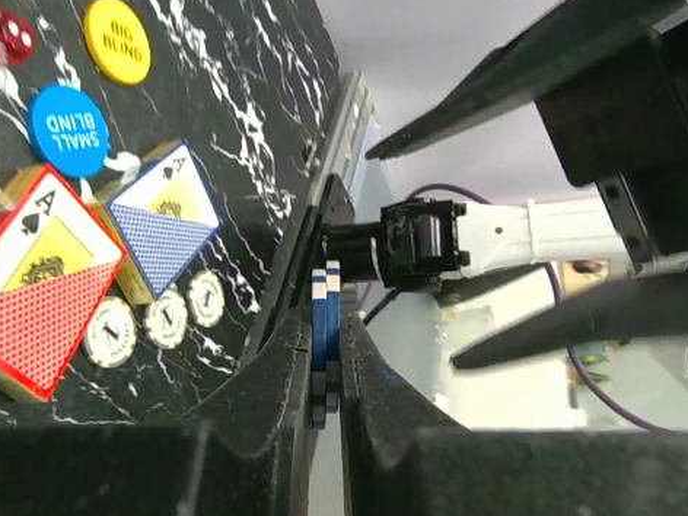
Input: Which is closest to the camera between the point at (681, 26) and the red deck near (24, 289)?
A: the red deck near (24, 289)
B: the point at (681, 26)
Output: B
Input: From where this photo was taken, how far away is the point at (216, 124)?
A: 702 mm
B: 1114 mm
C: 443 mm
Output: C
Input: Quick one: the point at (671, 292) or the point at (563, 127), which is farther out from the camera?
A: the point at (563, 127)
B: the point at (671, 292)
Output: A
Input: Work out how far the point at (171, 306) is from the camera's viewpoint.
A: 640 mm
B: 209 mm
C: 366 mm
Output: C
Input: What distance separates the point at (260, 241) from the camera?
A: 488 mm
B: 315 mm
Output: A
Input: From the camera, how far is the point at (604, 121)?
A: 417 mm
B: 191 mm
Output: B
